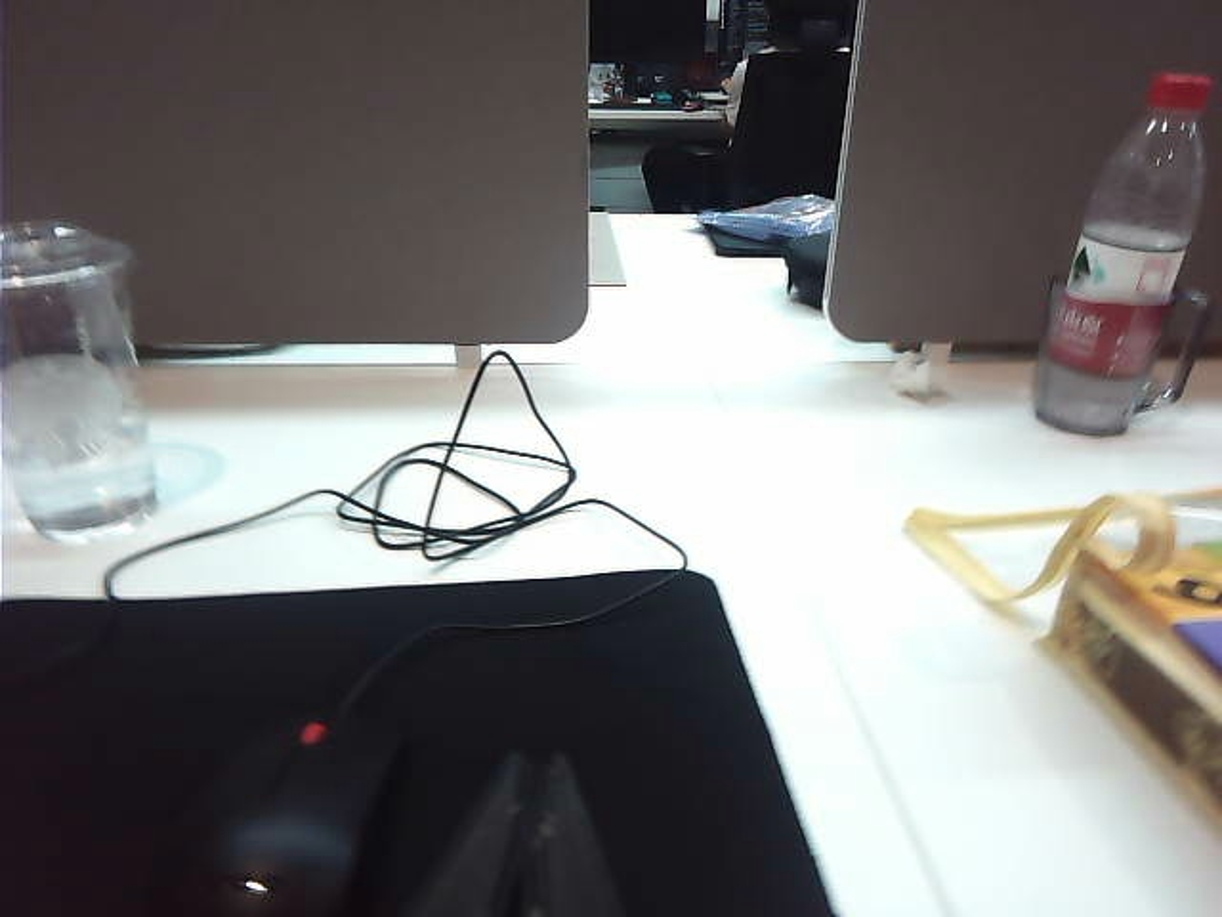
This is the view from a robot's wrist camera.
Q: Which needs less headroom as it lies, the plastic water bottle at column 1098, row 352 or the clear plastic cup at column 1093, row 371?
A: the clear plastic cup
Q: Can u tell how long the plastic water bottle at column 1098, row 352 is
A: 23.6 centimetres
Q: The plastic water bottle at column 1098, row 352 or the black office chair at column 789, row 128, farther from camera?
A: the black office chair
